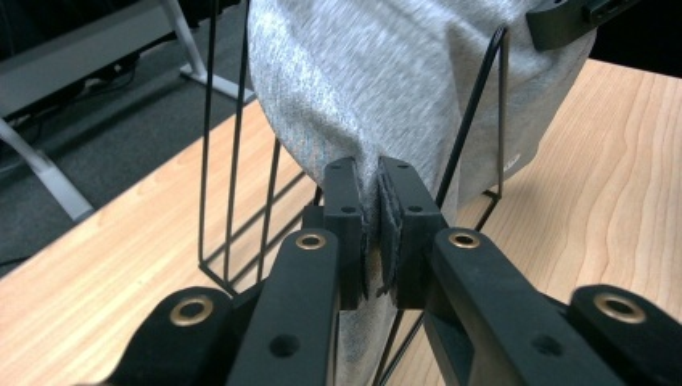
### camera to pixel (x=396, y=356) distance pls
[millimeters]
218 mm

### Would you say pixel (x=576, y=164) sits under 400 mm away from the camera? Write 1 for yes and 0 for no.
1

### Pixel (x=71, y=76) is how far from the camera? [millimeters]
1277 mm

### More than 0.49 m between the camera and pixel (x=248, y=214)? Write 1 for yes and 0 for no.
0

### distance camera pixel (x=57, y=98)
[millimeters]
1619 mm

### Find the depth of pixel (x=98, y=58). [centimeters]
132.9 cm

